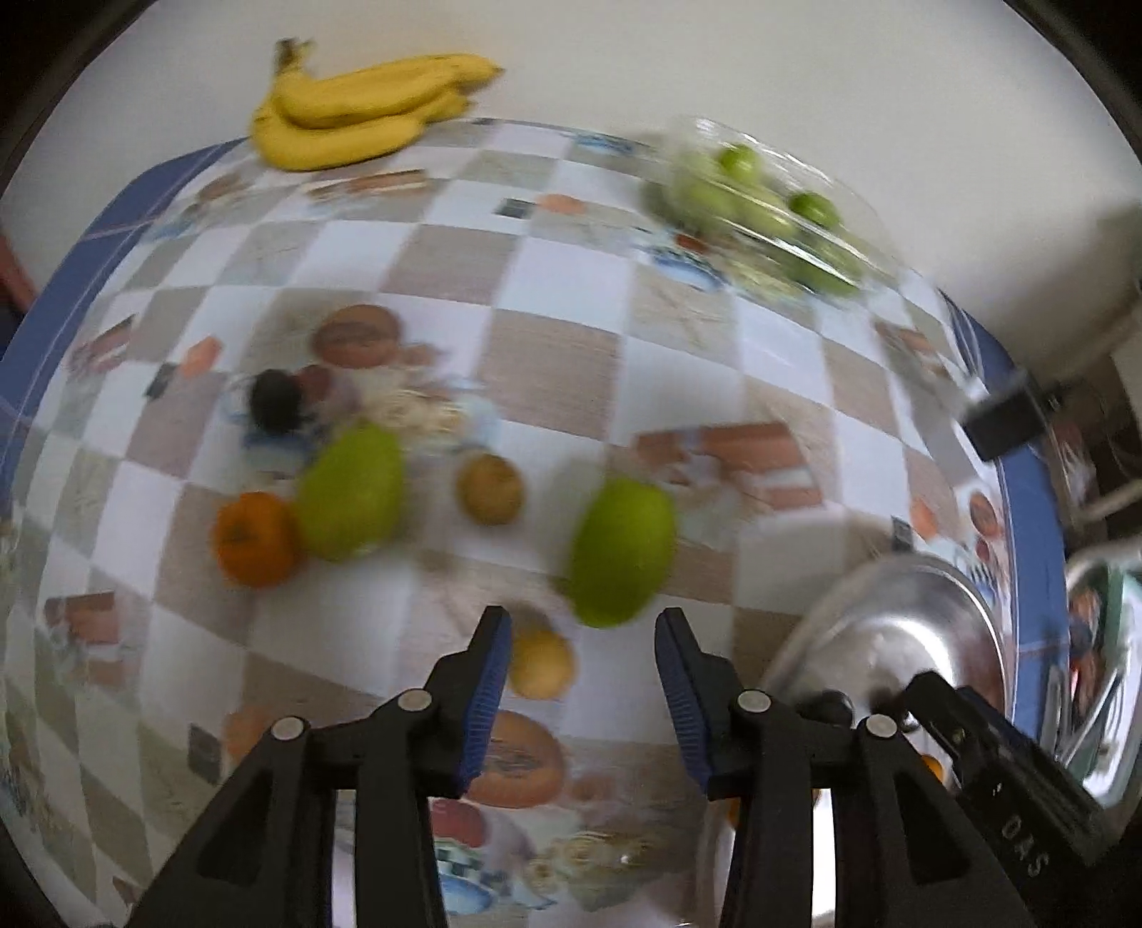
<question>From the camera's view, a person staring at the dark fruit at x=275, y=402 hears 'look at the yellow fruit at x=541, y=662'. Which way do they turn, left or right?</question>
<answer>right</answer>
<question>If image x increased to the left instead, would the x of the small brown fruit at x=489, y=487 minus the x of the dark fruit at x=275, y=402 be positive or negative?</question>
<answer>negative</answer>
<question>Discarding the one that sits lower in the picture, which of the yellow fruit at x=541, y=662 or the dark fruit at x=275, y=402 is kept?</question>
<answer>the dark fruit</answer>
